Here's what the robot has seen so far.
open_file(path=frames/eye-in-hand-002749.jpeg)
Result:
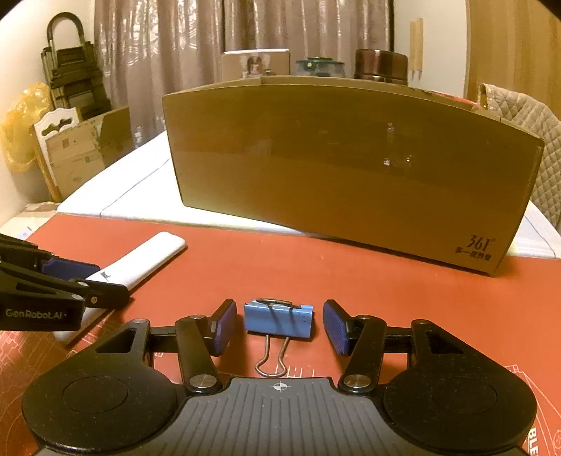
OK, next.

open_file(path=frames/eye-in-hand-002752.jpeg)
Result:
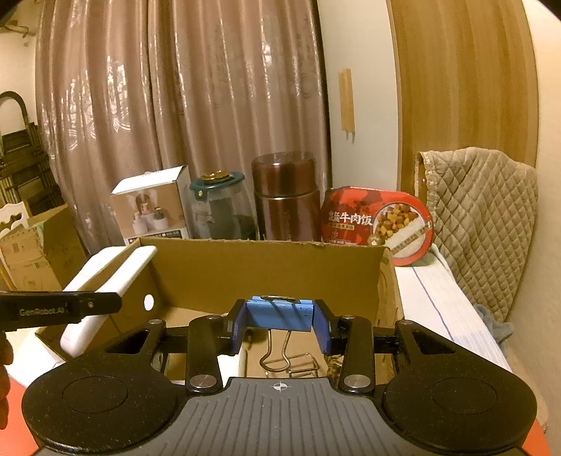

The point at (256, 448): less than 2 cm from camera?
No
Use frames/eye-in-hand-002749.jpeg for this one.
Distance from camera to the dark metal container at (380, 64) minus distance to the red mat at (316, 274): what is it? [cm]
About 18.4 cm
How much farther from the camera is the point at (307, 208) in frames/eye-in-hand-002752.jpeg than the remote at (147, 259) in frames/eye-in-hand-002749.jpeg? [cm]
22.5 cm
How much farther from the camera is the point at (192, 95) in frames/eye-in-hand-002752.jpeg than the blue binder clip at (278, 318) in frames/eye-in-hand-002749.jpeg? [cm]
100.7 cm
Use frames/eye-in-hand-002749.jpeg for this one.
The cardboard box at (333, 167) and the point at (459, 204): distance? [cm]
About 10.3 cm
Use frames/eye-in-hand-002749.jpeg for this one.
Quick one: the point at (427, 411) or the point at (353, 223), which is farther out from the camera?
The point at (353, 223)
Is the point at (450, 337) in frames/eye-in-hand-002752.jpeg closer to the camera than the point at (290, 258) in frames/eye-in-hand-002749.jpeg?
No
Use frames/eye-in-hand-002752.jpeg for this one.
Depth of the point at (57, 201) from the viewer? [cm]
About 135.3 cm
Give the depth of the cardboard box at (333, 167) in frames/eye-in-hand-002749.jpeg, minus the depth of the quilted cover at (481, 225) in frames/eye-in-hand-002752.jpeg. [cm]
-28.9 cm
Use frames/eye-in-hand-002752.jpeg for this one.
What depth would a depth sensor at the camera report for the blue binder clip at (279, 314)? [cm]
About 12.3 cm
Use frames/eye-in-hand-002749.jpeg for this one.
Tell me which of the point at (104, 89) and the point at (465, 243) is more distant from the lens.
The point at (104, 89)
